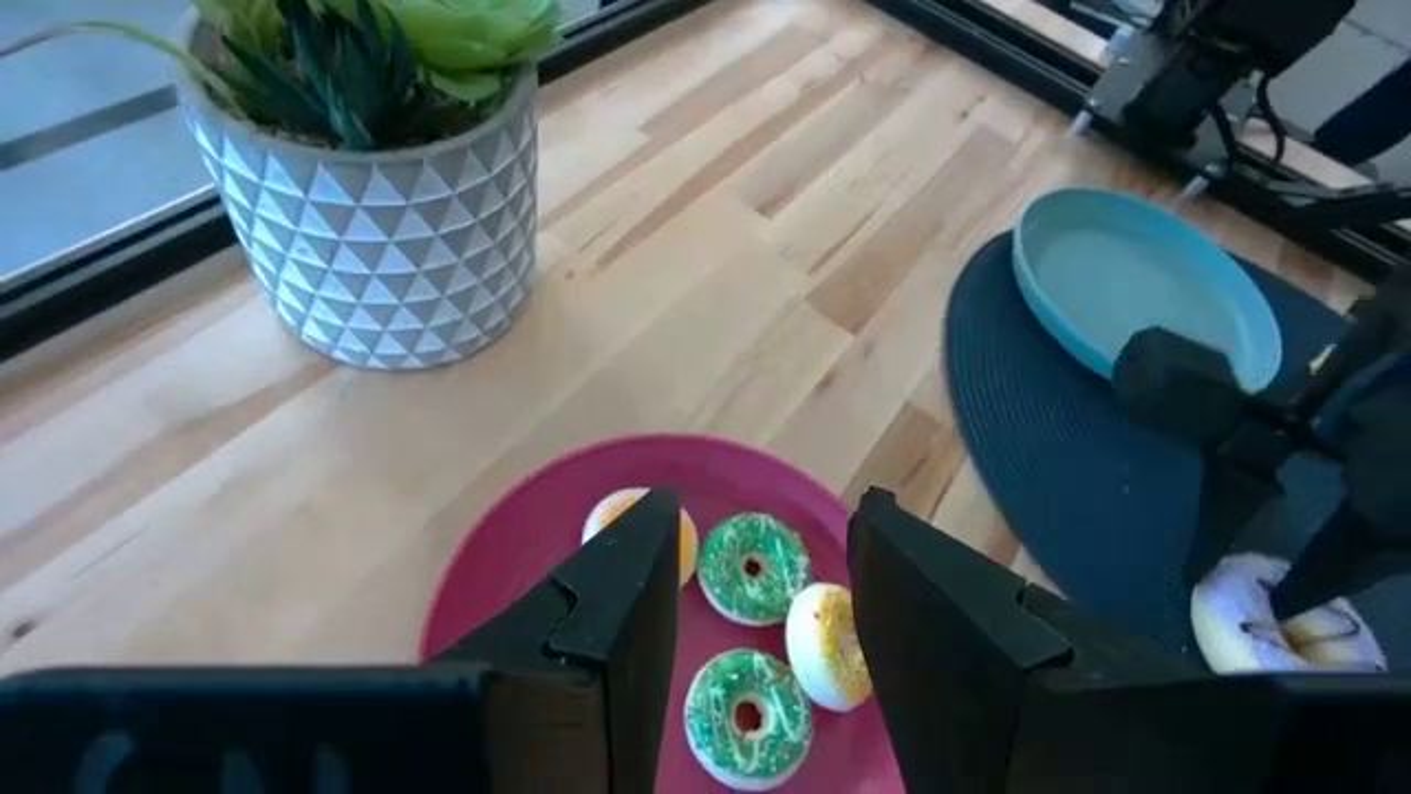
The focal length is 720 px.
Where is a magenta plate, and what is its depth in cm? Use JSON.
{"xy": [728, 477], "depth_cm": 33.3}
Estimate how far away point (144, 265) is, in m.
0.34
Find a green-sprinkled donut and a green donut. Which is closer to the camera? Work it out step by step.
Green-sprinkled donut: pixel (746, 704), depth: about 27.9 cm
Green donut: pixel (752, 570), depth: about 31.3 cm
Compare the depths: 27.9 < 31.3
Closer: green-sprinkled donut
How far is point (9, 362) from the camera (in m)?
0.31
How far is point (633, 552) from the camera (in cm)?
8.1
